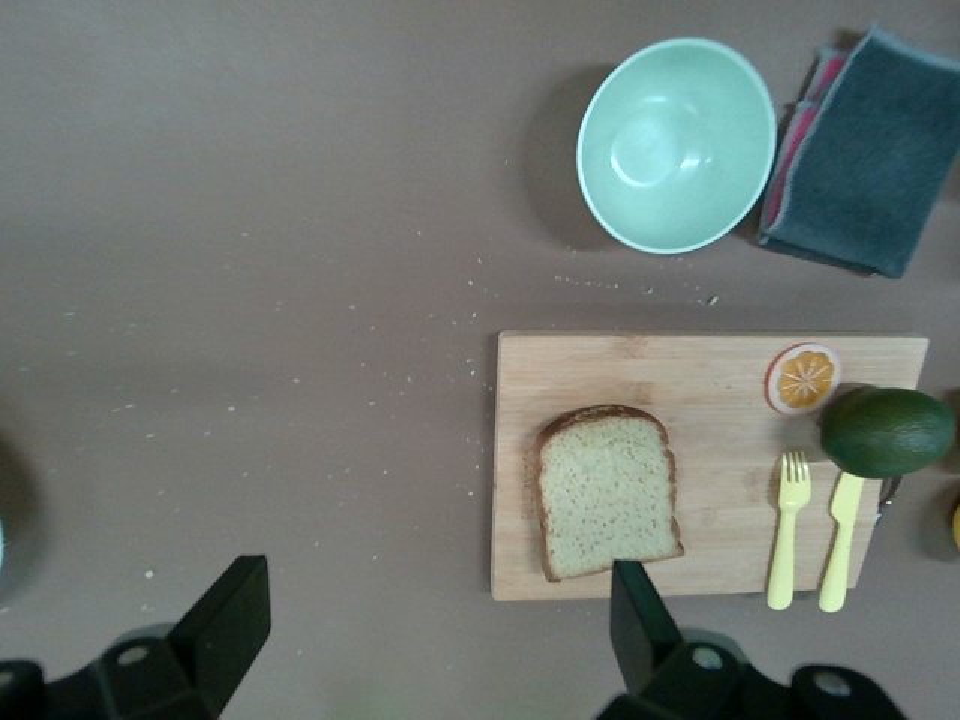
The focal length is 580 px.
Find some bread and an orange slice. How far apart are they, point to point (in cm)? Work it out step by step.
Bread: at (606, 491), depth: about 44.7 cm
Orange slice: at (800, 375), depth: about 43.7 cm
Offset across the image: about 17.0 cm
Depth offset = 44.7 - 43.7 = 1.0 cm
Distance = sqrt(offset across the image^2 + depth offset^2) = sqrt(17.0^2 + 1.0^2) = 17.0 cm
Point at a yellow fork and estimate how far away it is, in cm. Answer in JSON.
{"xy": [785, 530], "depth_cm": 48.4}
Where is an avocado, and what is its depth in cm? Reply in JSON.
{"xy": [885, 429], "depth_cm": 39.7}
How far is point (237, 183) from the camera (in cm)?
38.4
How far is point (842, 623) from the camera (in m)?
0.544
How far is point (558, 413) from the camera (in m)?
0.441
